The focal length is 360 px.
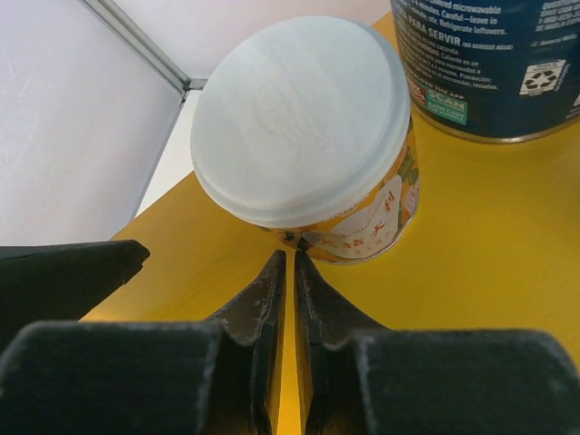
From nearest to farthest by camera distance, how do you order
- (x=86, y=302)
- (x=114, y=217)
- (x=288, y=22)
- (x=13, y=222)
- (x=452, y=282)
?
(x=288, y=22)
(x=452, y=282)
(x=86, y=302)
(x=13, y=222)
(x=114, y=217)

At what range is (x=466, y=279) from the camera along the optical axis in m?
0.135

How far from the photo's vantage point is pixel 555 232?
128 millimetres

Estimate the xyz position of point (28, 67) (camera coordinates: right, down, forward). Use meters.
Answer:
(-0.405, -0.232, 0.548)

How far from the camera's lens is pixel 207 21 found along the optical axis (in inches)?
22.55

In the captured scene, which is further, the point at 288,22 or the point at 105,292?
the point at 105,292

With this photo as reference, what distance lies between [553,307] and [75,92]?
72.3 centimetres

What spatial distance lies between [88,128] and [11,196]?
0.566ft

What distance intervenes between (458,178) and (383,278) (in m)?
0.052

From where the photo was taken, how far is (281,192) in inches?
3.56

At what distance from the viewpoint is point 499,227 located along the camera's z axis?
13.6 centimetres

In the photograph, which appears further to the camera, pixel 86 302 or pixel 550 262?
pixel 86 302

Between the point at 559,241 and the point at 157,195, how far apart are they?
0.681 m

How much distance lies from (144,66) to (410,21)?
29.00 inches

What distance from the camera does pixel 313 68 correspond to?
97 millimetres

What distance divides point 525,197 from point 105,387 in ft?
0.498

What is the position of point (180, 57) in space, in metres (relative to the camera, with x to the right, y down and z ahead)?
(-0.221, -0.323, 0.713)

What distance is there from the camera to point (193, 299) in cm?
17.8

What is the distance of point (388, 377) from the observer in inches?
1.23

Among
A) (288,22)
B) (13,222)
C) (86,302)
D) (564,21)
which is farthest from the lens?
(13,222)

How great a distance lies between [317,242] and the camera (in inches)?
4.75

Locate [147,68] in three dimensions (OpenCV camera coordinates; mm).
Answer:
(-292, -307, 727)

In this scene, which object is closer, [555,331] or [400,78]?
[400,78]
